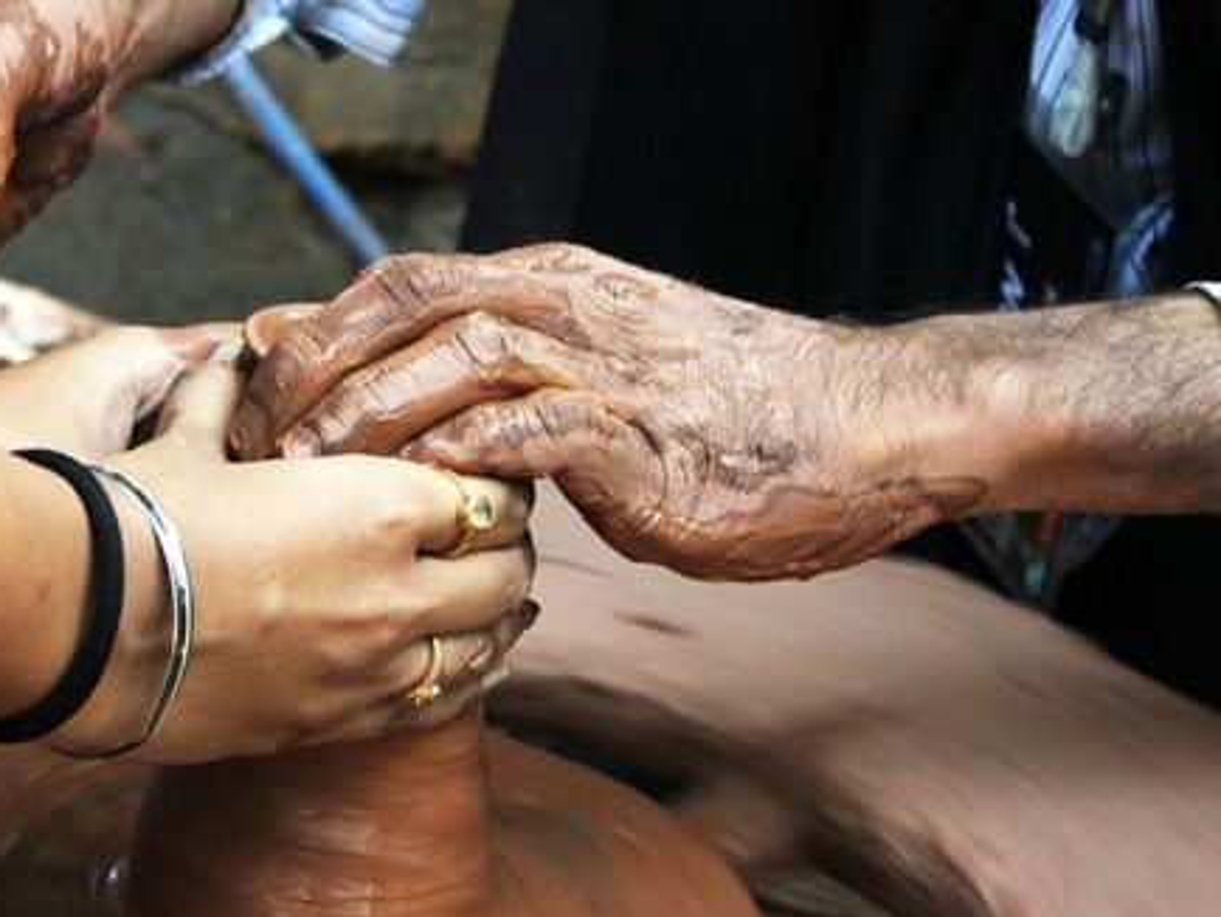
Operator: Please tell me the depth of the silver bangle seen at (x=178, y=608) as seen from the camera.
(1) 1795 mm (2) 824 mm
Robot: (2) 824 mm
Operator: Find the distance between the black bracelet seen at (x=91, y=625) and the camera.
(1) 814 mm (2) 3729 mm (3) 1742 mm
Robot: (1) 814 mm
Operator: I want to know how far the spot at pixel (x=648, y=296) is from the camera.
(1) 968 mm (2) 1529 mm (3) 2414 mm
Robot: (1) 968 mm
Operator: What's the distance from my viewpoint to the spot at pixel (x=519, y=445)?
(1) 3547 mm (2) 2254 mm (3) 1433 mm (4) 911 mm
Robot: (4) 911 mm
Operator: Tell me the distance from the viewpoint to the spot at pixel (x=54, y=398).
(1) 2534 mm (2) 1001 mm (3) 1593 mm (4) 4031 mm
Robot: (2) 1001 mm
